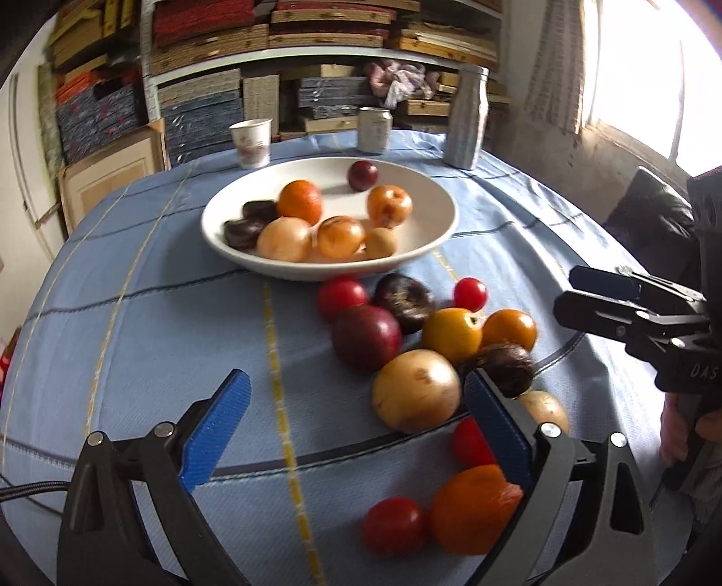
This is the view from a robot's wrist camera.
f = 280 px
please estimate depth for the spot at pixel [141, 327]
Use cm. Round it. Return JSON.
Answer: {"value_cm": 18}
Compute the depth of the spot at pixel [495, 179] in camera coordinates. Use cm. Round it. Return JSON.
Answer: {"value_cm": 43}
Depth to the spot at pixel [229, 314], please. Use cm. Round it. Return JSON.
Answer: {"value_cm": 19}
